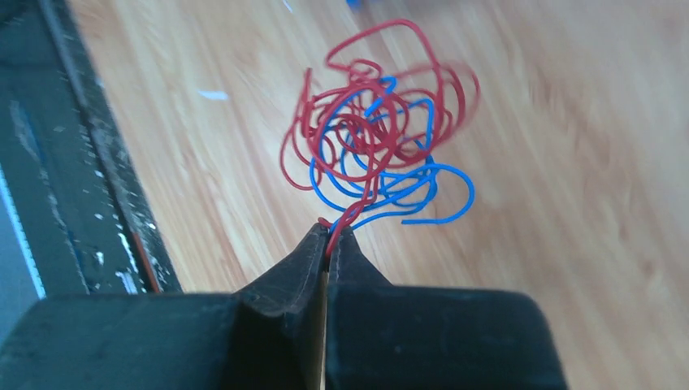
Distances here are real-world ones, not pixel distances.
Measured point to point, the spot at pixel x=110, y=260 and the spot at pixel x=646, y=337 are 46.9 cm apart.
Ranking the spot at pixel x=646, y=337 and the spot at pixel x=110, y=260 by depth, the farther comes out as the spot at pixel x=110, y=260.
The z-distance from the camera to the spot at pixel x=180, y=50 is 33.6 cm.
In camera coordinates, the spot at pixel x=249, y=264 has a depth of 32.1 cm.
